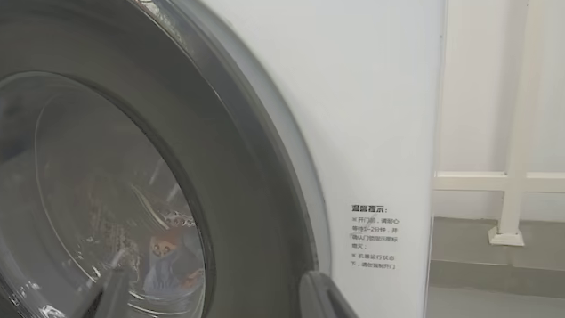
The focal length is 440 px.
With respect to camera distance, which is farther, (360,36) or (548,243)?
(548,243)

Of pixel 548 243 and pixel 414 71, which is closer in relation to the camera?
pixel 414 71

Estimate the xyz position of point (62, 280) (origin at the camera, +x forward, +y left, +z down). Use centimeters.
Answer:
(46.0, 25.6, 14.0)

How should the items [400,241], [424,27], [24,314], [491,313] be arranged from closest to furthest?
[424,27]
[400,241]
[24,314]
[491,313]

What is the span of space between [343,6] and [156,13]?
10.4 cm

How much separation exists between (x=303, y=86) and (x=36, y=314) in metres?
0.38

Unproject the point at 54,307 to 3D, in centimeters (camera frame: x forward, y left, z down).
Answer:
(42.6, 24.8, 16.2)

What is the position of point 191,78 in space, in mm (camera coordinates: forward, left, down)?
(247, 52, -45)

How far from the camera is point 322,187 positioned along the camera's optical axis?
292mm

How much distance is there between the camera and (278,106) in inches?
11.26

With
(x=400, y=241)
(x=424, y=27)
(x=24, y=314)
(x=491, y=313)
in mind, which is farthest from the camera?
(x=491, y=313)

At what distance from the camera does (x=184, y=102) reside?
0.846ft

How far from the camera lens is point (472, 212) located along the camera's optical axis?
3.540ft

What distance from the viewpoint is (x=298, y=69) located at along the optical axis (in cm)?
27.5

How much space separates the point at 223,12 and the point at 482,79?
32.69 inches

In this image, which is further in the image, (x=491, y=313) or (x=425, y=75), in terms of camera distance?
(x=491, y=313)

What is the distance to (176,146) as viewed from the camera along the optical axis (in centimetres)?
27.6

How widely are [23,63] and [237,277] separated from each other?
23.4 cm

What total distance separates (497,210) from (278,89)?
0.92 metres

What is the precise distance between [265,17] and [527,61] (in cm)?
79.5

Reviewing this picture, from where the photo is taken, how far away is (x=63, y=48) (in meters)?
0.29

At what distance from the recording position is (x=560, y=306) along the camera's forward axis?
0.92 m

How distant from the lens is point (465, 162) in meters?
1.03
